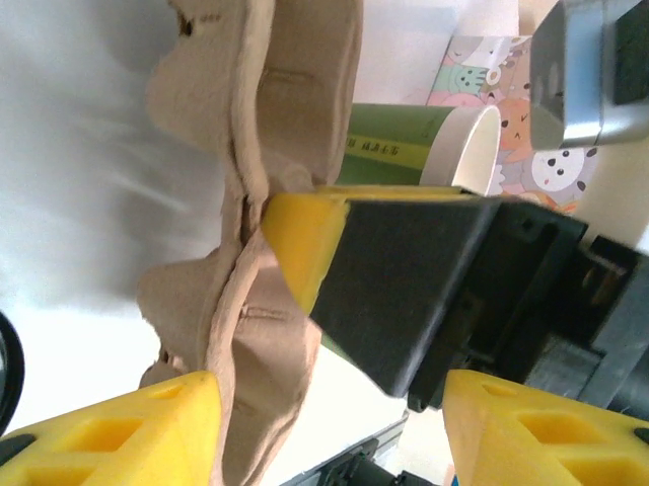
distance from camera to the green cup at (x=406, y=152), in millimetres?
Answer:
196 millimetres
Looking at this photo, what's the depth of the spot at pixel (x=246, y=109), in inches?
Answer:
3.9 inches
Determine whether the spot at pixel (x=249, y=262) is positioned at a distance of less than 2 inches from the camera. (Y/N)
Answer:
N
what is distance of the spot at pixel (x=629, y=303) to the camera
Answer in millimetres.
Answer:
81 millimetres
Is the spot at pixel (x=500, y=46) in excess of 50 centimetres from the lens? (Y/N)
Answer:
N
